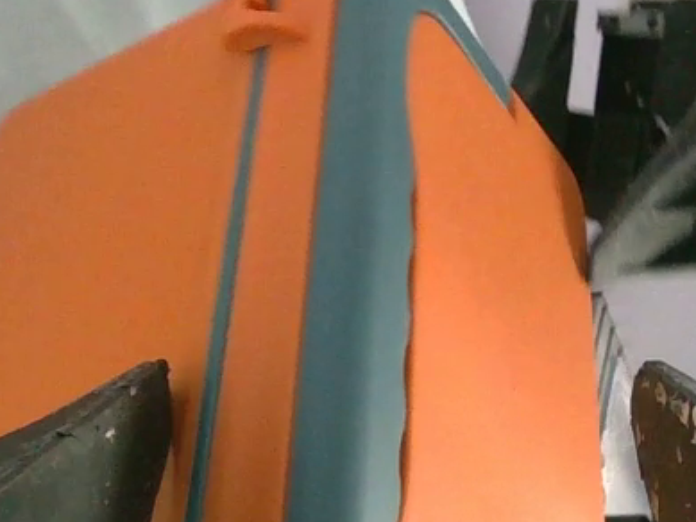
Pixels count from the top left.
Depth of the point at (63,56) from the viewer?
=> ~12 in
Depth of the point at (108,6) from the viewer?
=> ~13 in
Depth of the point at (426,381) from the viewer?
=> ~6 in
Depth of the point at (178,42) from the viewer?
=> ~8 in
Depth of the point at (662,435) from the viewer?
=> ~5 in
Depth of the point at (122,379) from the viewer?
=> ~5 in
